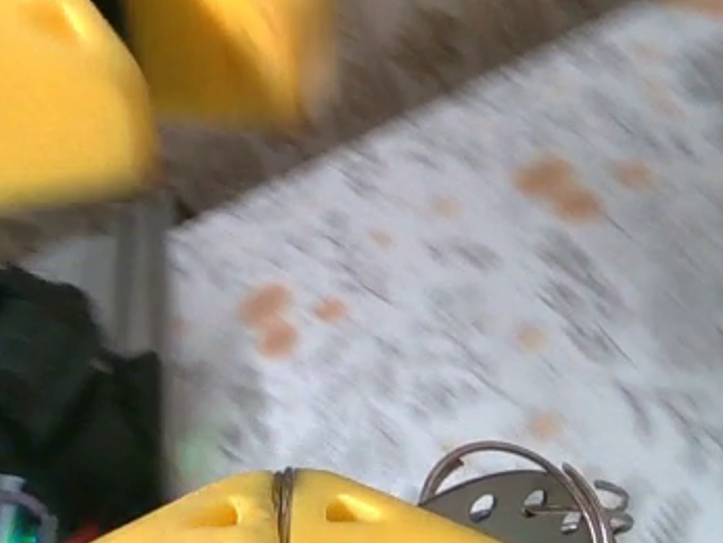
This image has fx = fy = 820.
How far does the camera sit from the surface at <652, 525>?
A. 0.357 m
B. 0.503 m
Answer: A. 0.357 m
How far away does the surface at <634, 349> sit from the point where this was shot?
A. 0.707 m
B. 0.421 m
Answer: B. 0.421 m
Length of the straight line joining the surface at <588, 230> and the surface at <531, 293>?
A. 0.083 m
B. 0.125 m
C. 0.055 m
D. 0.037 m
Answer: C. 0.055 m
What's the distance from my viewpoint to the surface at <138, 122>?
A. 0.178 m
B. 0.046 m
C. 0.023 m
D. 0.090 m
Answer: D. 0.090 m
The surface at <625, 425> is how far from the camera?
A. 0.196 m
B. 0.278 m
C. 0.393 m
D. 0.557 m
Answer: C. 0.393 m
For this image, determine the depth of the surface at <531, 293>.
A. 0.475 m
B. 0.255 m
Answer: A. 0.475 m
